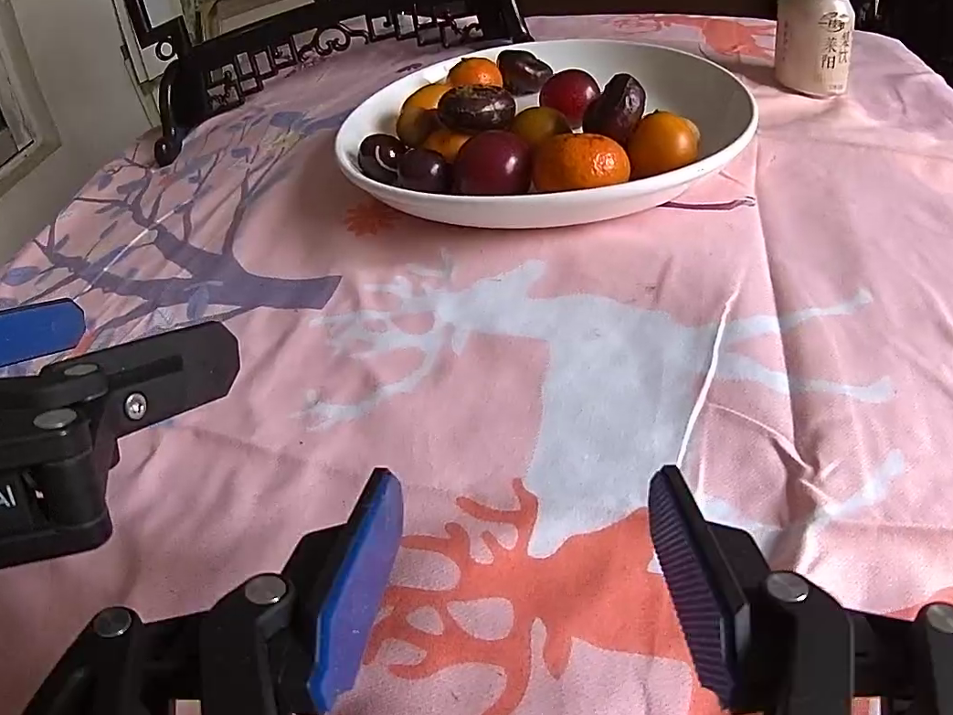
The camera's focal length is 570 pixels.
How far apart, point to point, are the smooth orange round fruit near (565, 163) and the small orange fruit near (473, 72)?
roughly 168 millimetres

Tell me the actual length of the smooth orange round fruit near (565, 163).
roughly 44 millimetres

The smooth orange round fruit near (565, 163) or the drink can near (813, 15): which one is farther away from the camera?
the drink can

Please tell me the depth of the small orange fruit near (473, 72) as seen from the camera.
roughly 361 millimetres

